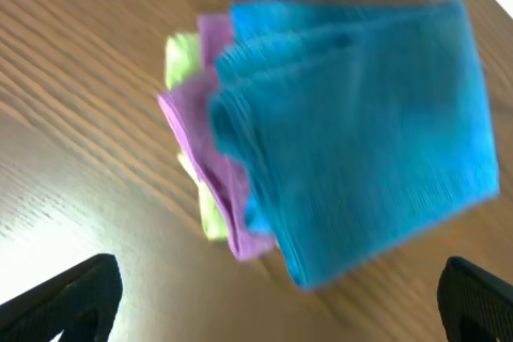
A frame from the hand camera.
Measured at the fingertips, my distance to the purple cloth seen at (220, 171) is 0.104 meters.
In the wrist camera image, the vertical offset of the blue cloth seen at (351, 110) from the gripper's pointing line is 0.014 meters up.
In the photo, the blue cloth seen at (351, 110) is found to the right of the gripper.
Looking down the gripper's axis, the fingertips are behind the blue cloth seen at (351, 110) by 0.092 meters.
